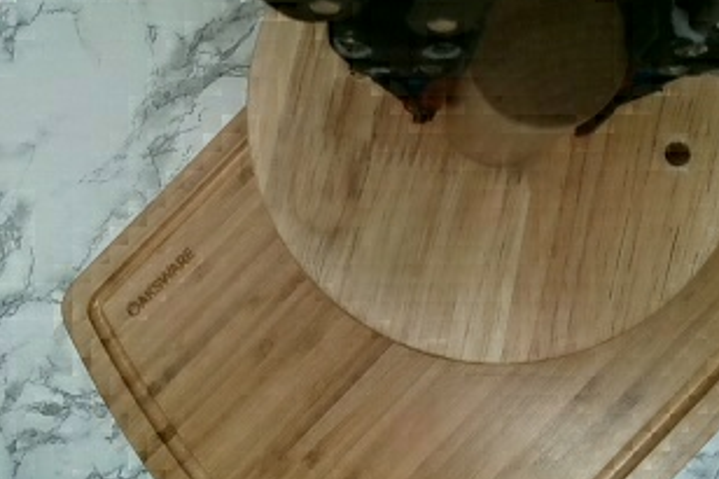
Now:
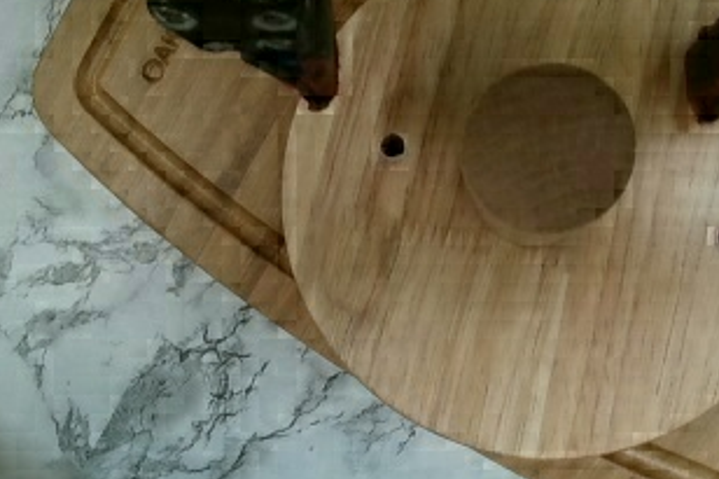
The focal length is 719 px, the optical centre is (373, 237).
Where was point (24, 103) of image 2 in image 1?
[58, 296]
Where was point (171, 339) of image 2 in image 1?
[99, 470]
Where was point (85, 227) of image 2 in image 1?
[70, 383]
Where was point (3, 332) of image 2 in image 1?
[3, 435]
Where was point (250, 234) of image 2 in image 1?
[158, 423]
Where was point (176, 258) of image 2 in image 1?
[117, 419]
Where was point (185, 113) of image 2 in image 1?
[144, 339]
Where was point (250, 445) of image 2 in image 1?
out of view
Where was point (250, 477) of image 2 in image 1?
out of view
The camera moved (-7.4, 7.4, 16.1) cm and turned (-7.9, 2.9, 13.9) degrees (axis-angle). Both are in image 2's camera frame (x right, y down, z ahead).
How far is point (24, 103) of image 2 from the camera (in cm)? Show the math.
In image 1: (58, 296)
Lens distortion: small
Corrected for the turn = (58, 296) rotated by (7.9, -2.9, -13.9) degrees = (29, 277)
Disparity in y = 277 - 103 = 174 px
Pixels from centre = 277 - 237 = 40 px
Depth = (focal length * move down - pixels from centre * move ahead) / disparity = (719 * 7.4 - 40 * 16.1) / 174 = (5320.6 - 644) / 174 = 4676.6 / 174 = 26.9 cm
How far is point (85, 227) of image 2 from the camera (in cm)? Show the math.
In image 1: (70, 383)
Lens distortion: small
Corrected for the turn = (70, 383) rotated by (7.9, -2.9, -13.9) degrees = (67, 357)
Disparity in y = 357 - 227 = 130 px
Pixels from centre = 357 - 237 = 120 px
Depth = (focal length * move down - pixels from centre * move ahead) / disparity = (719 * 7.4 - 120 * 16.1) / 130 = (5320.6 - 1932) / 130 = 3388.6 / 130 = 26.1 cm
